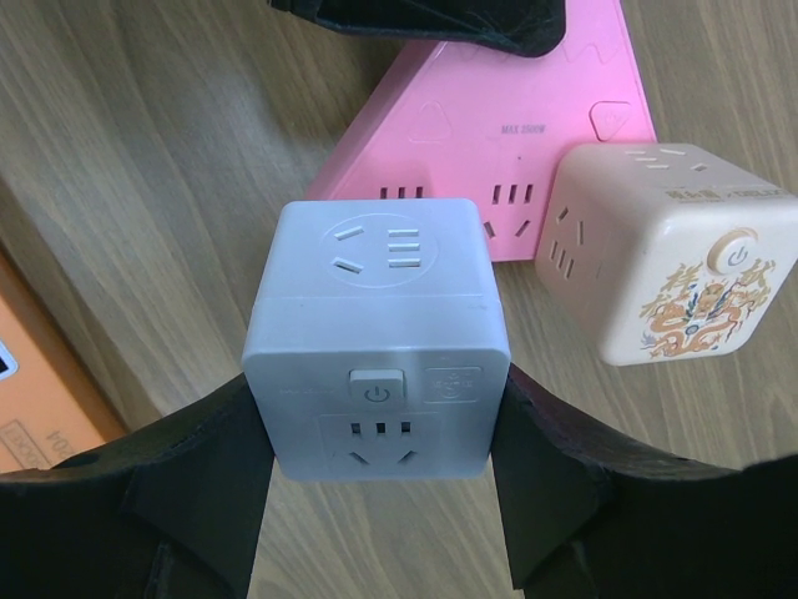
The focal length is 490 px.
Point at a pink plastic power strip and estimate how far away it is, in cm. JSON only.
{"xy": [469, 121], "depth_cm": 16.2}
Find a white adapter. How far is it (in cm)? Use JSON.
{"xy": [378, 348], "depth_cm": 10.3}
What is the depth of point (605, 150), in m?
0.163
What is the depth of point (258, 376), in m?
0.108
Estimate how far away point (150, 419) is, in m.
0.205
